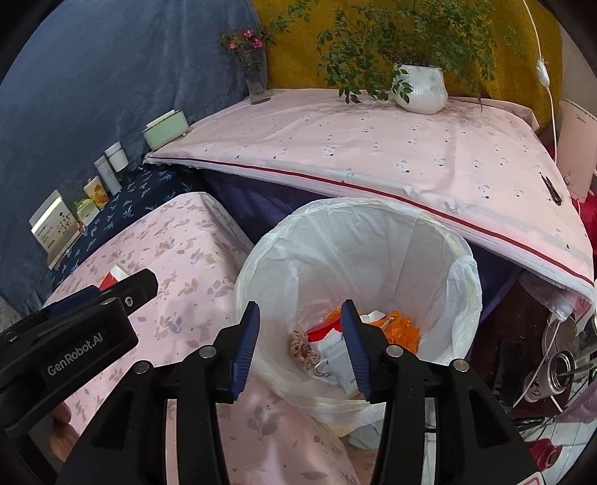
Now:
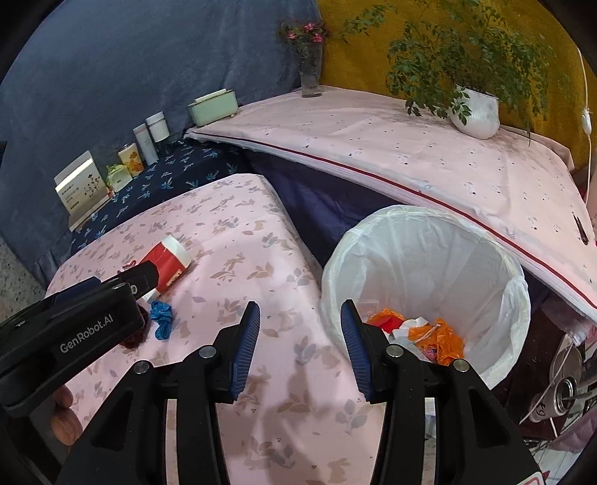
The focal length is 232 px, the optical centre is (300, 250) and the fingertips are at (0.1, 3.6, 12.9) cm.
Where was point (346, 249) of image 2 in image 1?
[259, 255]
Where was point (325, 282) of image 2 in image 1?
[235, 291]
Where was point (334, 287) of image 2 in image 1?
[242, 296]
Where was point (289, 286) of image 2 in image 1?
[208, 298]
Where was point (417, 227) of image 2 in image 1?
[344, 219]
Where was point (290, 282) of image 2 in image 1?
[209, 294]
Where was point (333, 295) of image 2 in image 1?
[240, 304]
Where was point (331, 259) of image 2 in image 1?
[244, 267]
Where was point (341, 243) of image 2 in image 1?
[254, 250]
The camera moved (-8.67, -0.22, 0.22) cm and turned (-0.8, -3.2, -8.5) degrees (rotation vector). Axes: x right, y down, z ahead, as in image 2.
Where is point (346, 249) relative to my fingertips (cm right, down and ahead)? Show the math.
In image 1: (259, 255)
Lens distortion: small
Corrected for the turn = (259, 255) rotated by (0.8, 3.2, 8.5) degrees = (272, 247)
Parallax in x = 272 - 346 = -74 px
Pixels from centre = 272 - 300 = -28 px
Depth = (focal length * move right - pixels from centre * move ahead) / parallax = (232 * (-8.67) - (-28) * 0.22) / (-74) = (-2011.44 - (-6.16)) / (-74) = -2005.28 / (-74) = 27.1 cm
Right of the camera ~ 5.5 cm
Down from the camera ~ -0.2 cm
Offset = (right, down, depth) - fingertips = (5.5, -0.2, 27.1) - (0.1, 3.6, 12.9) = (5.4, -3.8, 14.2) cm
Would closing now pinch that exact spot? no
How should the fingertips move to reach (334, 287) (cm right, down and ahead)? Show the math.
In image 1: (242, 296)
Lens distortion: small
Corrected for the turn = (242, 296) rotated by (0.8, 3.2, 8.5) degrees = (250, 284)
Parallax in x = 250 - 334 = -84 px
Pixels from centre = 250 - 300 = -50 px
Depth = (focal length * move right - pixels from centre * move ahead) / parallax = (232 * (-8.67) - (-50) * 0.22) / (-84) = (-2011.44 - (-11)) / (-84) = -2000.44 / (-84) = 23.8 cm
Right of the camera ~ 3.6 cm
Down from the camera ~ 3.9 cm
Offset = (right, down, depth) - fingertips = (3.6, 3.9, 23.8) - (0.1, 3.6, 12.9) = (3.5, 0.3, 10.9) cm
Would closing now pinch that exact spot? no
